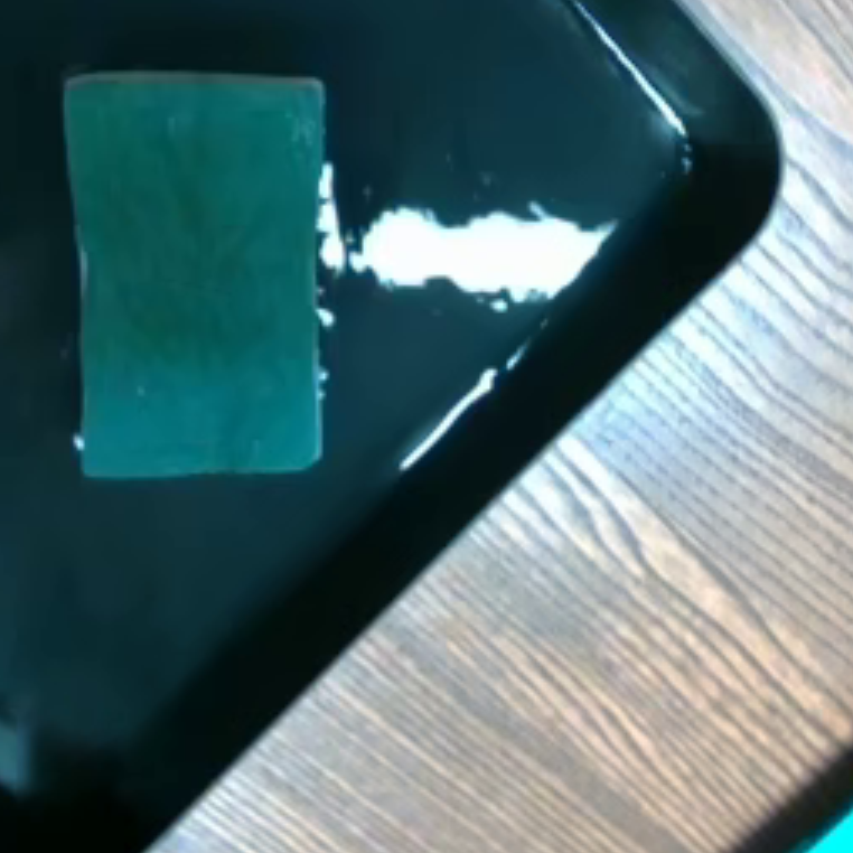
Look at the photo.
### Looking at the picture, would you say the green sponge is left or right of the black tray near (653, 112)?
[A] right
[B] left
[B] left

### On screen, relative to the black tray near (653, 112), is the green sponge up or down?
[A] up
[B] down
[B] down

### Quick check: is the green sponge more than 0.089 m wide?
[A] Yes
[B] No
[B] No

